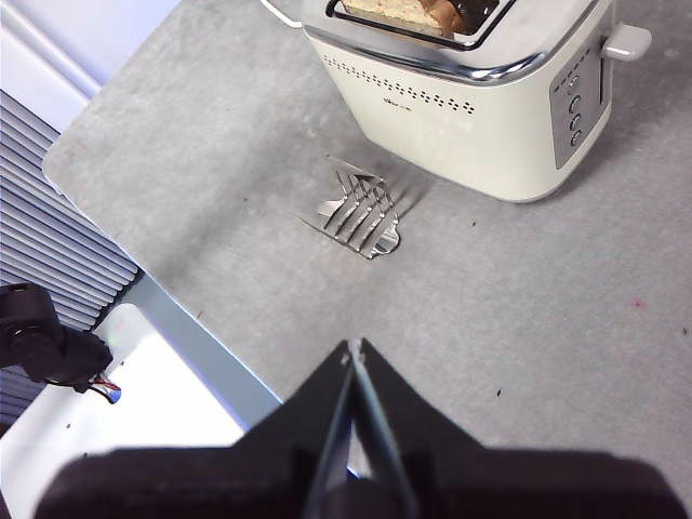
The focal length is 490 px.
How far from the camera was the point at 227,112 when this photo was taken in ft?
2.361

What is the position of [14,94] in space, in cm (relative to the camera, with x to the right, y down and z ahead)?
(-89.3, -42.9, 128.0)

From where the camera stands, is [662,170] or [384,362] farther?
[662,170]

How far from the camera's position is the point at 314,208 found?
1.885ft

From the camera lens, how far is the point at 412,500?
0.069 meters

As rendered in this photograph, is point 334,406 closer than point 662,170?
Yes

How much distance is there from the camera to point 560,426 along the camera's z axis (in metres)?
0.379

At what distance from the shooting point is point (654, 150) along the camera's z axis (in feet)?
1.463

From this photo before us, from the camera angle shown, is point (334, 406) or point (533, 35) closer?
point (334, 406)

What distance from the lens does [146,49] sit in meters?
0.896

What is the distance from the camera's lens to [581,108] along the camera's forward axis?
1.282 ft

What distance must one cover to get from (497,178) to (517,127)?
0.073 m

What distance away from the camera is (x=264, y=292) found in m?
0.548

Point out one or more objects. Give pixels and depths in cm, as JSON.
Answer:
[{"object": "toaster", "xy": [476, 87], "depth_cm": 33.8}]

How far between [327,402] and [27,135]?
156.2 centimetres

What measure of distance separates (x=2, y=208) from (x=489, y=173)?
144.9 centimetres

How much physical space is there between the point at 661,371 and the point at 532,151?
0.636ft

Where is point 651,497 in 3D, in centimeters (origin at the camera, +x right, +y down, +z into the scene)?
(3.2, 2.6, 5.3)
